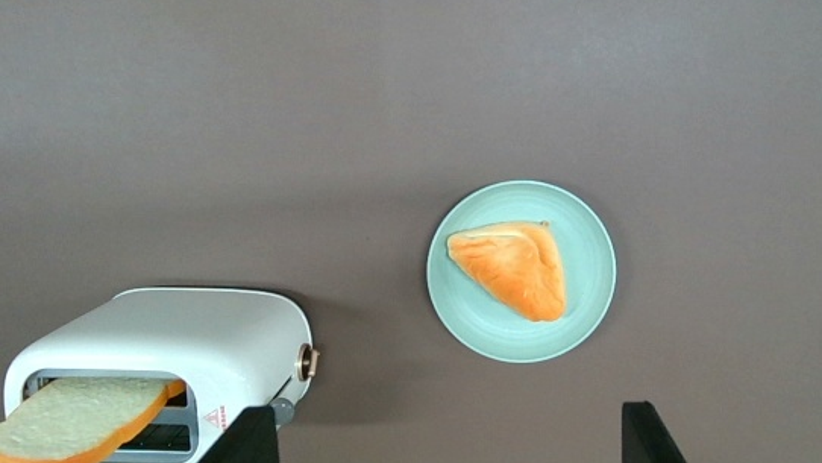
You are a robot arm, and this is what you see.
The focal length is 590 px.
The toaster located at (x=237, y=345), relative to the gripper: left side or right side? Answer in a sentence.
Relative to my fingers, the toaster located at (x=237, y=345) is on my left.
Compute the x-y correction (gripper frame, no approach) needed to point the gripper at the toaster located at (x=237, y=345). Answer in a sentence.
The in-plane displacement from the gripper axis to the toaster located at (x=237, y=345) amounts to 22.1 centimeters to the left and 12.4 centimeters down.
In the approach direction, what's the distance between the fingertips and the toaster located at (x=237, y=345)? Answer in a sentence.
Measured along the approach axis, the fingertips are short of the toaster located at (x=237, y=345) by 35.2 centimeters.
